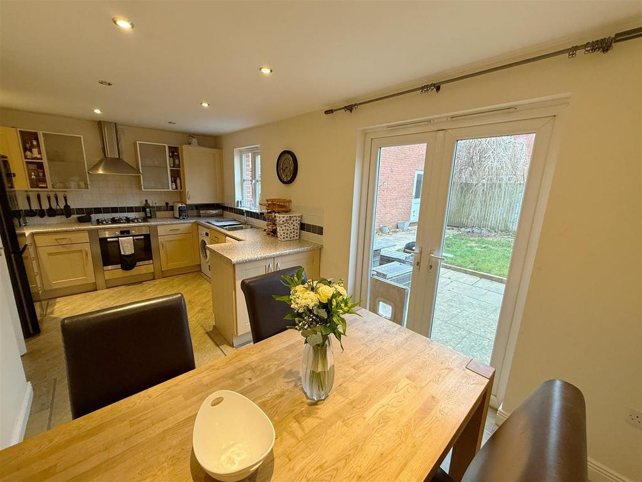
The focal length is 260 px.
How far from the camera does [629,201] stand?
1.21 meters

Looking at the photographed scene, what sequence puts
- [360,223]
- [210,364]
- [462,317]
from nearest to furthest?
[210,364]
[462,317]
[360,223]

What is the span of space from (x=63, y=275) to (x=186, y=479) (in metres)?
3.81

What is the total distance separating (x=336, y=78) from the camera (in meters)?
1.88

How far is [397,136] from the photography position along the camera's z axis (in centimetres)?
218

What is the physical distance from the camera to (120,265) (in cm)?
355

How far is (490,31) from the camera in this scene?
4.11ft

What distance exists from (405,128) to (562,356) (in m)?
1.81

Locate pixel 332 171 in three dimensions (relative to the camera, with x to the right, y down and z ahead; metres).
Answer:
(0.12, -0.70, 2.60)

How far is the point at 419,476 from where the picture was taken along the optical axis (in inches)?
28.5

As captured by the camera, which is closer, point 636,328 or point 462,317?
point 636,328

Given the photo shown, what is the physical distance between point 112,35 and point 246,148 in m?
2.63

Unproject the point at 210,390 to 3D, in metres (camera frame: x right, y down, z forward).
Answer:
(-0.42, 0.57, 0.98)

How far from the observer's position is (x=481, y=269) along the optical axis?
6.12ft

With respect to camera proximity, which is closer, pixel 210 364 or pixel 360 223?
pixel 210 364

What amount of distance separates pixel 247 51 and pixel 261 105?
1.10 meters

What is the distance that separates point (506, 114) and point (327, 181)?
5.02ft

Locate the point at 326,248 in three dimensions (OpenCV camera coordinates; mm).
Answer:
(65, 85, 2805)

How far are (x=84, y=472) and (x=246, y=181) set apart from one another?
13.0 ft

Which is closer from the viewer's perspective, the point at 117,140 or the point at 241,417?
the point at 241,417

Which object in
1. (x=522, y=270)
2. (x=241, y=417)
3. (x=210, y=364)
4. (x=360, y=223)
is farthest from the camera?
(x=360, y=223)

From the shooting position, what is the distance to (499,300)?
1.79 meters

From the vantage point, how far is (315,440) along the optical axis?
2.68ft
